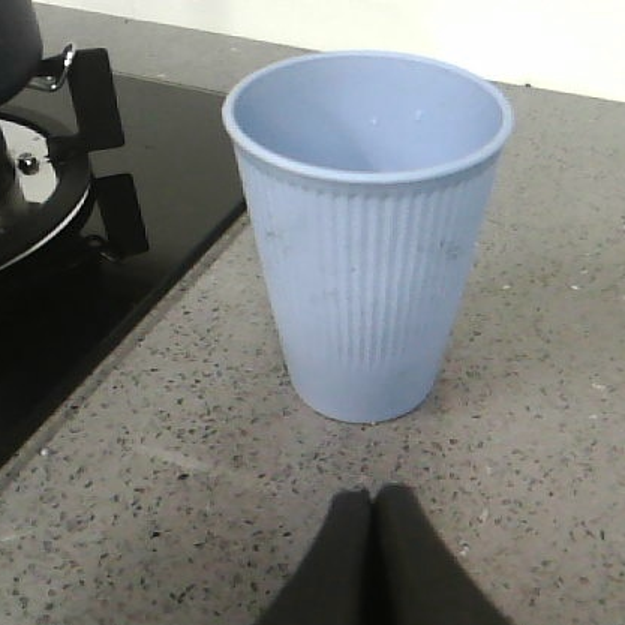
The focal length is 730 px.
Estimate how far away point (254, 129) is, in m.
0.22
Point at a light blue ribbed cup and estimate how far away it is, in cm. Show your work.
Position in the image: (367, 150)
Endpoints: (351, 51), (435, 379)
Size in pixels = √((435 - 351)² + (379 - 51)²) = 339 px
True size ≈ 11.3 cm
Distance from the camera = focal length · true size / size in pixels = 730 · 11.3 / 339 = 24.3 cm
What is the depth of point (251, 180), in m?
0.20
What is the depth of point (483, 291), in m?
0.32
